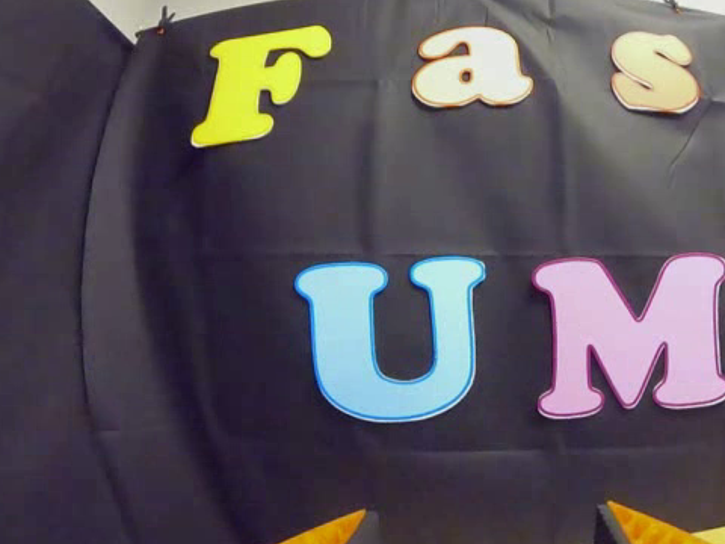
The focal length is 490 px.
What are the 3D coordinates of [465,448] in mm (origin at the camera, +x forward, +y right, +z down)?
(773, 170, 347)

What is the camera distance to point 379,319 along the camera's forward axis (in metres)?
0.835

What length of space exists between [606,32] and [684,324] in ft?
2.403

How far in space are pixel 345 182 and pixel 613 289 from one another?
21.13 inches

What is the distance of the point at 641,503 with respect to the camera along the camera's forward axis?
0.688m

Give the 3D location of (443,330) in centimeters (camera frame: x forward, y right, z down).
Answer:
(81.0, 13.7, 11.3)

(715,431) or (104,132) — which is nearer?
(715,431)

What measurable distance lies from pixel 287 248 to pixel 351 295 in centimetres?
15.9

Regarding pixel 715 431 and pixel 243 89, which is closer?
pixel 715 431

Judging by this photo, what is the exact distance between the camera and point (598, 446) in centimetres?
72.7

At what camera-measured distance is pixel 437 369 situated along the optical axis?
2.633 ft

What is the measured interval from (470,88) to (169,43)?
77.5cm

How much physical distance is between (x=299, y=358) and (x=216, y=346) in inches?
6.72

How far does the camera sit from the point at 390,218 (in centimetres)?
86.4

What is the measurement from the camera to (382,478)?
2.606 feet

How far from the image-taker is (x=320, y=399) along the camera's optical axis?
837 millimetres

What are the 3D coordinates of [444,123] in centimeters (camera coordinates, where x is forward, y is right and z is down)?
(87.5, 14.4, -32.5)

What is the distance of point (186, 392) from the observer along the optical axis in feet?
2.882

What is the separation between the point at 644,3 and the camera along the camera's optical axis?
84.6 centimetres

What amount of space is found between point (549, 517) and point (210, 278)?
813 mm
